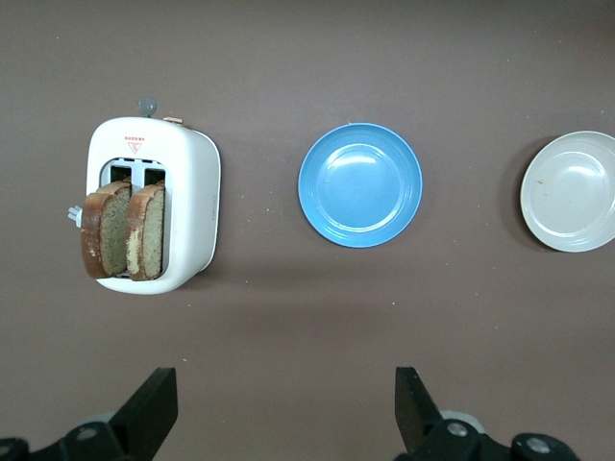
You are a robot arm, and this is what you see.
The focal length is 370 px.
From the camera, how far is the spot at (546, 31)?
58.9cm.
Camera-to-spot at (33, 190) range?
60.9cm.
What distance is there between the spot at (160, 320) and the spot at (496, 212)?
60.6cm.
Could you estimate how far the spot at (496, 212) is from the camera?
62.9cm.
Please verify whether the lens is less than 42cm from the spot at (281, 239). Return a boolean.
False
